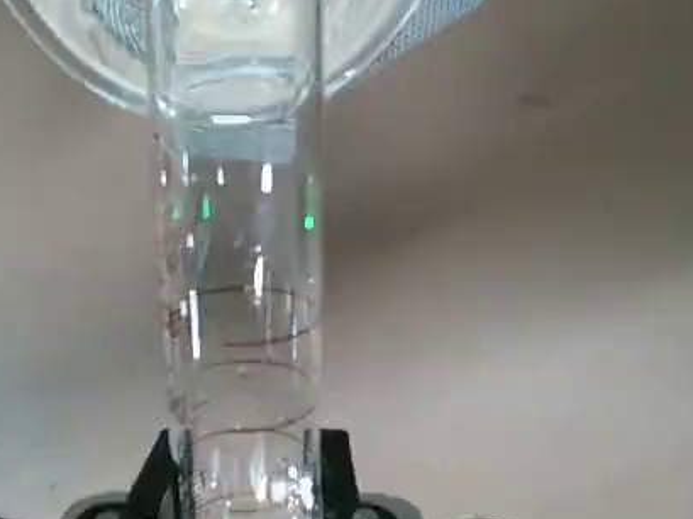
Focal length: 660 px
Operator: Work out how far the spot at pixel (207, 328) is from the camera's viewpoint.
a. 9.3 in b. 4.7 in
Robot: b. 4.7 in
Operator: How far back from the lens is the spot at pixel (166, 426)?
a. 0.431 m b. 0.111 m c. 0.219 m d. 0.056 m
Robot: a. 0.431 m
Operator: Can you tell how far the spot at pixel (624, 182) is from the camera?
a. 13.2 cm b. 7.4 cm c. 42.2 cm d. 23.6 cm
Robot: c. 42.2 cm
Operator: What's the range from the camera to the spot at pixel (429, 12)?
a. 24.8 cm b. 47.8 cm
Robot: a. 24.8 cm
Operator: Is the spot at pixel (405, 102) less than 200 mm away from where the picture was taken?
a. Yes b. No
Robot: b. No
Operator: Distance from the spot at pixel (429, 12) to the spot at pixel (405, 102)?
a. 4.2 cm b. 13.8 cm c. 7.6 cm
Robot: b. 13.8 cm
